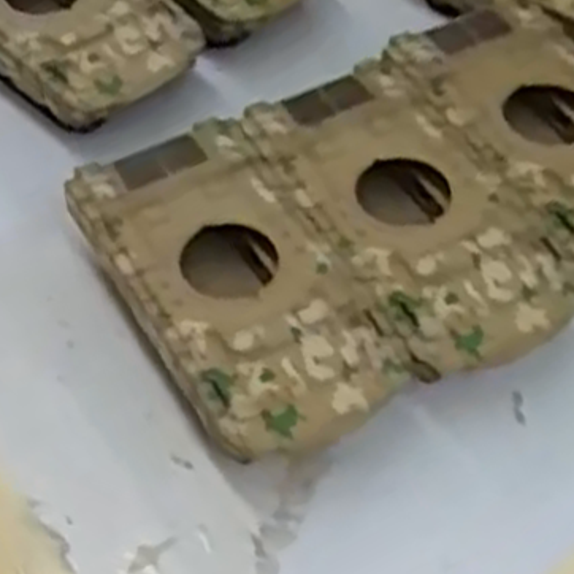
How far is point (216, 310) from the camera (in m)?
0.291
